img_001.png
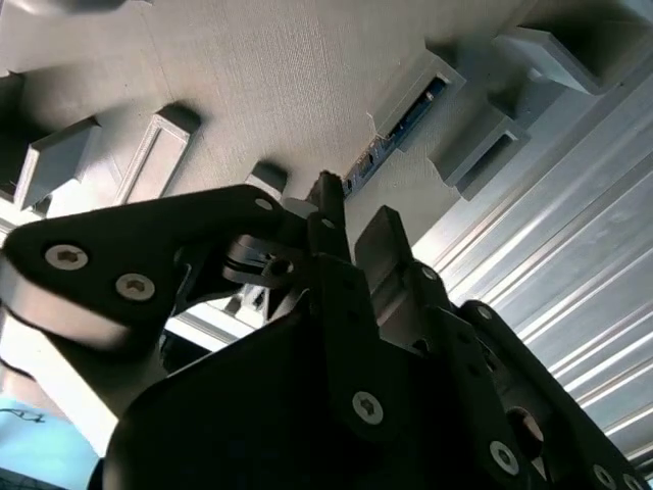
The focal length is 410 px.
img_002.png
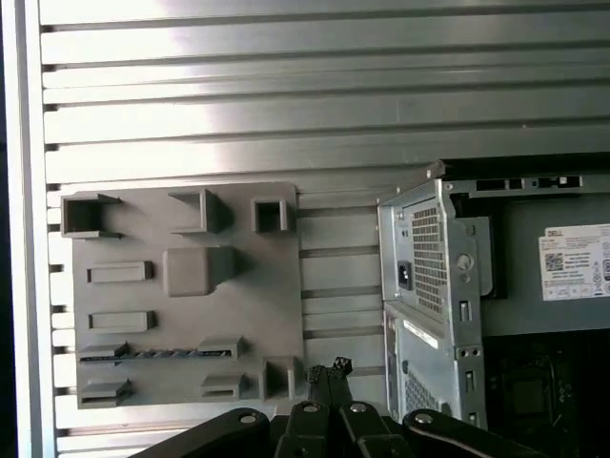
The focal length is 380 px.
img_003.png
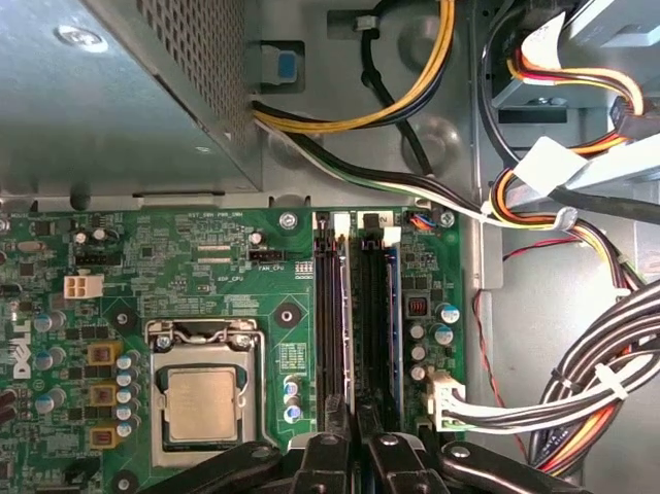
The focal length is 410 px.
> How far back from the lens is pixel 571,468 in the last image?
0.135 m
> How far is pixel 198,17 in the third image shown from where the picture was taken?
0.101 m
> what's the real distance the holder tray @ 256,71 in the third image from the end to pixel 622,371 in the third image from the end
0.288 m
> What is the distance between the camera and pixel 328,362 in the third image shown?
0.173 m
